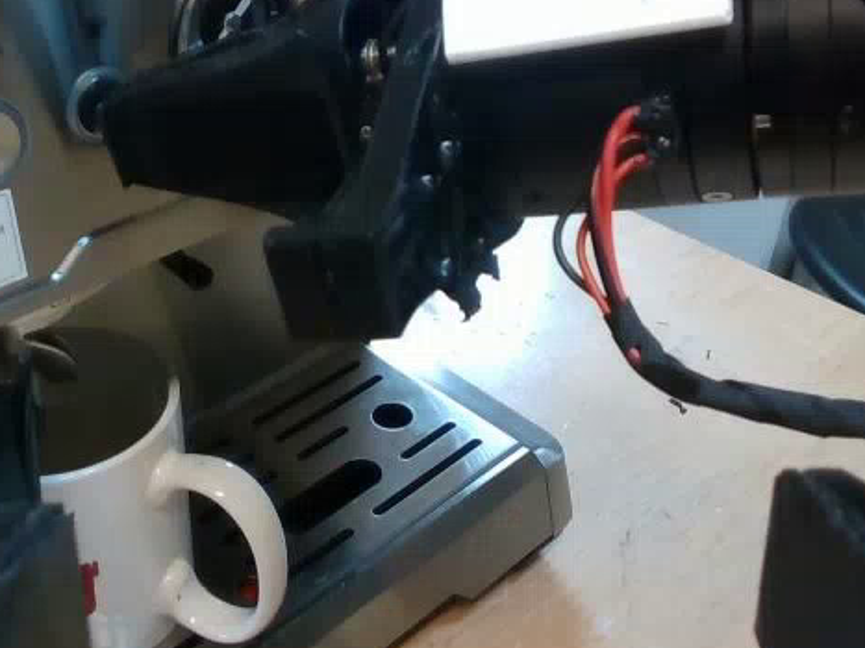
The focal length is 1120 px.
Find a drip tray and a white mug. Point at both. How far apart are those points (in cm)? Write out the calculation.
Drip tray: pixel (413, 489), depth: about 47.0 cm
White mug: pixel (117, 465), depth: about 34.3 cm
Difference in the image plane: about 9.7 cm
Depth difference = 47.0 - 34.3 = 12.7 cm
Distance = sqrt(difference in the image plane^2 + depth difference^2) = sqrt(9.7^2 + 12.7^2) = 16.0 cm
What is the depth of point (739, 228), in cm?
143.9
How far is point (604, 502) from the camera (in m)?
0.550
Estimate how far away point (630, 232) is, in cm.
76.4
